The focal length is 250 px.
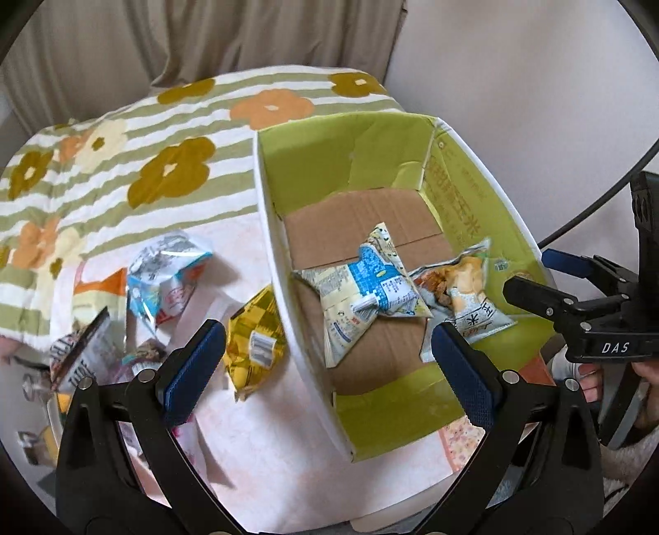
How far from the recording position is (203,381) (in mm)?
81

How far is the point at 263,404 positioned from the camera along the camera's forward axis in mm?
223

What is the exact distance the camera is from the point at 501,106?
575mm

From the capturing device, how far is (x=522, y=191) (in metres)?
0.606

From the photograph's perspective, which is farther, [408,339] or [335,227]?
[335,227]

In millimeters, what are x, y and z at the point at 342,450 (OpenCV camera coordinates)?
(7, 117, 118)

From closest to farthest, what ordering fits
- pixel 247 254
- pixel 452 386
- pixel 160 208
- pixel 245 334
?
pixel 452 386 < pixel 245 334 < pixel 247 254 < pixel 160 208

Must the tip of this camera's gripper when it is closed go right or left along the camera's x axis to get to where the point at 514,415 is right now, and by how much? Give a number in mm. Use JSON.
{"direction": "right", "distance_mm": 52}

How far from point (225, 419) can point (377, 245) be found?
0.246 meters

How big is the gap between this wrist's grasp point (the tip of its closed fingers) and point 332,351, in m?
0.113

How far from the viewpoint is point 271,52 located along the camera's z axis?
2.979 feet

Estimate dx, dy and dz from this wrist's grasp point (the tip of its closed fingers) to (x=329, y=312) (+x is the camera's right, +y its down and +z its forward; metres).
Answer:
(-0.001, 0.018, 0.092)

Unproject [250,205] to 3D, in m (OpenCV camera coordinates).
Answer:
(-0.183, -0.110, 0.554)

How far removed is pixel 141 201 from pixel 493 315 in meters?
0.754

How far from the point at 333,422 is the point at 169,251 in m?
0.207

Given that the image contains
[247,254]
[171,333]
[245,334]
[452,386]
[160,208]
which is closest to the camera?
[452,386]

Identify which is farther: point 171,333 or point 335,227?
point 335,227

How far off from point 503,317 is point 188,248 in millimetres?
328

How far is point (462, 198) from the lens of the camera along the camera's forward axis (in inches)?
11.16

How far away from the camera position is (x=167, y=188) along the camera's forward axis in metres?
0.551

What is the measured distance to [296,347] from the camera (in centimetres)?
14.5

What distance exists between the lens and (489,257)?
25.8 centimetres

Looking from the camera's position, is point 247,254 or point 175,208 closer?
point 247,254

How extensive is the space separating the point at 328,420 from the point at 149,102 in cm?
120.4

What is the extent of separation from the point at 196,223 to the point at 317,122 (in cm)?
38.8

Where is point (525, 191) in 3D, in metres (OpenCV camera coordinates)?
(0.604, -0.195, 0.597)

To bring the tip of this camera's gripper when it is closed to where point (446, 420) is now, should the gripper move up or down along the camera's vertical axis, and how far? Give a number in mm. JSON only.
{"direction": "down", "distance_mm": 79}
